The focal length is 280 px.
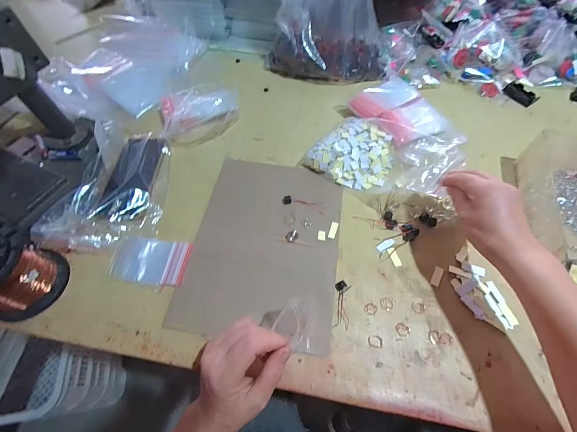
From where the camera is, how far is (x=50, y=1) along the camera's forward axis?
90.0 centimetres

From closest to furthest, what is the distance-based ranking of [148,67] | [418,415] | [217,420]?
[217,420]
[418,415]
[148,67]

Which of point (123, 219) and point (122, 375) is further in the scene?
point (122, 375)

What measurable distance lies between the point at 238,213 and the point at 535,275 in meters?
0.356

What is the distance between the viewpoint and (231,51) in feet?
2.186

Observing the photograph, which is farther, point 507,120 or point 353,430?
point 353,430

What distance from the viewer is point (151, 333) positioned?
0.346 meters

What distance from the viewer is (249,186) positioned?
0.463 m

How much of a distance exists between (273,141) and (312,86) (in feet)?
0.533

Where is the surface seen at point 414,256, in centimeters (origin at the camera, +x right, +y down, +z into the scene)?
(17.8, 5.7, 40.0)

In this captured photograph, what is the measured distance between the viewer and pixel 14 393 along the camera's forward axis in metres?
0.893

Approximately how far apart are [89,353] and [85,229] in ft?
1.994

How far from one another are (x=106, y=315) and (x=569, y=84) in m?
0.908

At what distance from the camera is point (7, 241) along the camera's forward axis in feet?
1.036

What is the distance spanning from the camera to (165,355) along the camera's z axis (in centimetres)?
33.4

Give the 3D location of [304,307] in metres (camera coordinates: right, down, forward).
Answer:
(0.020, 0.116, 0.360)

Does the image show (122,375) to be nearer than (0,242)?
No

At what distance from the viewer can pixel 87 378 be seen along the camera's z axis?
0.779 metres

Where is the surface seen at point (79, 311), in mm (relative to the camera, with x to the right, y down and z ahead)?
(-264, 121, 359)

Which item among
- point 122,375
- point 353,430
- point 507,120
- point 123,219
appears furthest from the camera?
point 122,375

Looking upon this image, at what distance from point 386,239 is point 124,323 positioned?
0.365m

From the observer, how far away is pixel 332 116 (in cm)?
54.4

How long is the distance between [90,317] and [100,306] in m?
0.017
